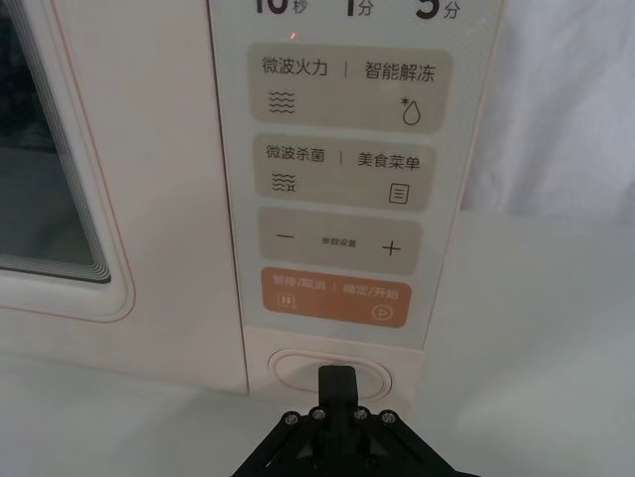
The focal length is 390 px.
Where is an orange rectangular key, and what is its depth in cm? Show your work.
Position in the image: (336, 296)
Edges: (262, 288), (407, 306)
Apparent size = sqrt((407 - 262)^2 + (306 - 288)^2) = 146 px
Physical size ≈ 5.8 cm
Distance from the camera = focal length * physical size / apparent size = 390 * 5.8 / 146 = 15.5 cm
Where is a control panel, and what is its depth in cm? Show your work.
Position in the image: (337, 190)
Edges: (227, 174), (465, 174)
Apparent size = 465 - 227 = 238 px
Physical size ≈ 7.8 cm
Distance from the camera = focal length * physical size / apparent size = 390 * 7.8 / 238 = 12.8 cm
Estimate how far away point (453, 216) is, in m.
0.130
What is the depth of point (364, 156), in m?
0.123
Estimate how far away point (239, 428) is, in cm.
20.1
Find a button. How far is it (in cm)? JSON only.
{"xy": [298, 372], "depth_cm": 18.4}
